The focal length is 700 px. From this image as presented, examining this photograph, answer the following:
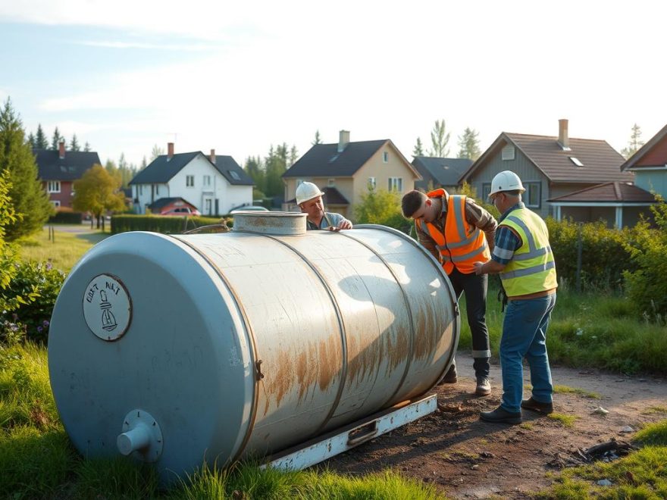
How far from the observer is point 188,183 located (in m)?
68.4

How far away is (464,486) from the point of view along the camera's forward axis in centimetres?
480

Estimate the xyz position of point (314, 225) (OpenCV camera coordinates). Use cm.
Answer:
(-20, -26, 725)

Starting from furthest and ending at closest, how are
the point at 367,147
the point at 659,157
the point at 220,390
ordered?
the point at 367,147 → the point at 659,157 → the point at 220,390

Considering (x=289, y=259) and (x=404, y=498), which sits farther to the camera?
(x=289, y=259)

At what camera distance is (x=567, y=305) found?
11.3 meters

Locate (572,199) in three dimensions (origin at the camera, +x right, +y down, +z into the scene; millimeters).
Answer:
(10878, -2293, 31625)

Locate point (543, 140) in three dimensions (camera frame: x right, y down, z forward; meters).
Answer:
(12.06, -6.28, 39.88)

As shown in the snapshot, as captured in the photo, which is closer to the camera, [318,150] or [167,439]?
[167,439]

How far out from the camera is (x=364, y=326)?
507cm

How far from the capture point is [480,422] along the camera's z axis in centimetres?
619

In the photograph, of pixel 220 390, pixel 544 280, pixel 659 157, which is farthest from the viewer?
pixel 659 157

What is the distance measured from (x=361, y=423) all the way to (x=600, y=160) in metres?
38.1

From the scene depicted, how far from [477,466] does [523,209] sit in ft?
7.68

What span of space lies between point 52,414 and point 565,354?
6117mm

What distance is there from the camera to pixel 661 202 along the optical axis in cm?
1001

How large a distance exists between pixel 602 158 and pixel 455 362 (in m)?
35.5

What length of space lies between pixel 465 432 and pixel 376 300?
1529 mm

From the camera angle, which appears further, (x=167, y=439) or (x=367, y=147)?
(x=367, y=147)

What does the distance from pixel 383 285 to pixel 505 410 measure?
171 cm

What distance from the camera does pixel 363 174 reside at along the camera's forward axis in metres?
52.8

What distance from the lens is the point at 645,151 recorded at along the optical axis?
28.9 m

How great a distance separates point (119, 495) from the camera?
4.19 meters
